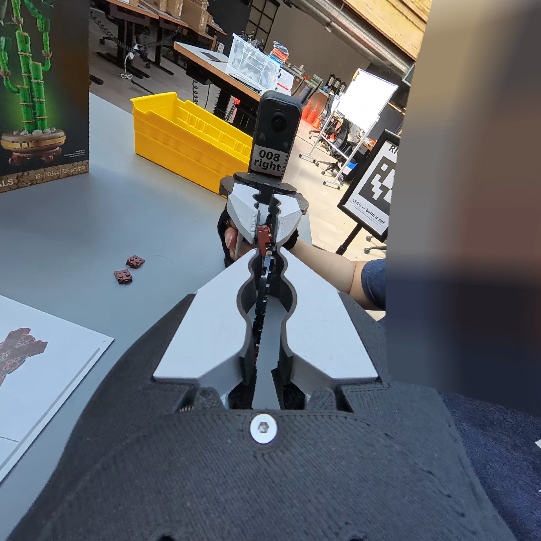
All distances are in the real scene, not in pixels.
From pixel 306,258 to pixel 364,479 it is 36.4 cm.
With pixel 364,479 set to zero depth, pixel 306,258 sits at 35.6 cm.
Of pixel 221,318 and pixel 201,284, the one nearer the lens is pixel 221,318.
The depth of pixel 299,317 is 8.4 cm.
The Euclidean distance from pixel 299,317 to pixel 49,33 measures 40.9 cm.
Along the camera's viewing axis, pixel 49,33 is 24.8 cm out.
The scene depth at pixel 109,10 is 212.4 cm.
